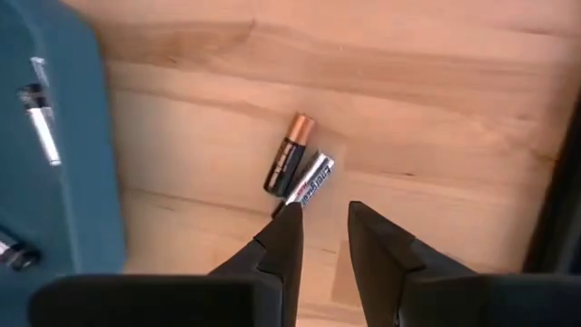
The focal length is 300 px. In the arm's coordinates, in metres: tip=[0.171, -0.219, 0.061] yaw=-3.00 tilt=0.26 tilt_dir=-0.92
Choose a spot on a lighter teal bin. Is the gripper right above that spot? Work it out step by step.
Lighter teal bin: pixel (82, 210)
Where the gripper would land: (326, 183)
Error right in the picture: about -0.123 m
Error up in the picture: about -0.010 m
Picture right, in the arm's axes = (cos(yaw), sin(yaw)) = (cos(-3.00), sin(-3.00)) = (-0.990, -0.141)
Picture up, in the arm's axes = (-sin(yaw), cos(yaw)) = (0.141, -0.990)
Move = error right * picture right + error up * picture up = -0.123 * (-0.990, -0.141) + (-0.010) * (0.141, -0.990) = (0.120, 0.027) m
Target = tip + move = (0.171, -0.219) + (0.120, 0.027) = (0.291, -0.192) m
Length of the move = sqrt(0.120^2 + 0.027^2) = 0.123 m
Lined up (within 0.02 m)? 0.123 >= 0.02, so no
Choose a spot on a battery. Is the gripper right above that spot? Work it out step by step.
Battery: pixel (19, 255)
Where the gripper would land: (326, 183)
Error right in the picture: about -0.207 m
Error up in the picture: about -0.054 m
Picture right, in the arm's axes = (cos(yaw), sin(yaw)) = (cos(-3.00), sin(-3.00)) = (-0.990, -0.141)
Picture up, in the arm's axes = (-sin(yaw), cos(yaw)) = (0.141, -0.990)
Move = error right * picture right + error up * picture up = -0.207 * (-0.990, -0.141) + (-0.054) * (0.141, -0.990) = (0.197, 0.083) m
Target = tip + move = (0.171, -0.219) + (0.197, 0.083) = (0.368, -0.136) m
Length of the move = sqrt(0.197^2 + 0.083^2) = 0.214 m
Lined up (within 0.02 m)? 0.214 >= 0.02, so no
